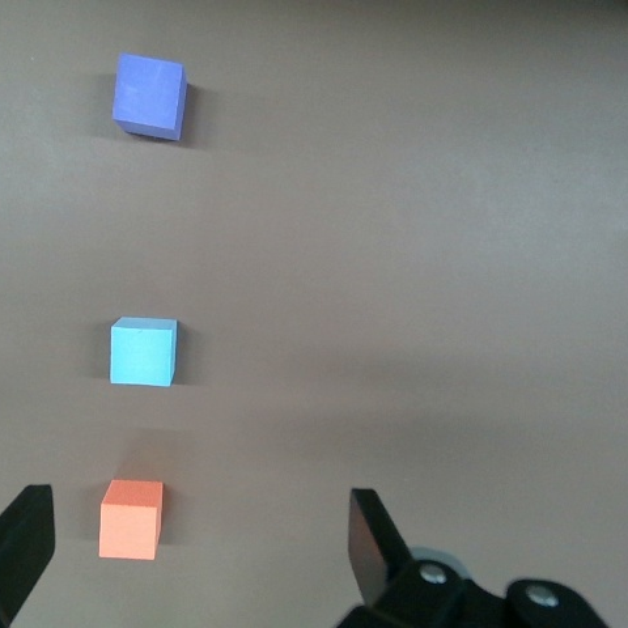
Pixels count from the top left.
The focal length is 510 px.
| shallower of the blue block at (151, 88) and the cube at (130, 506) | the blue block |
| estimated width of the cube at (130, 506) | 6.4 cm |
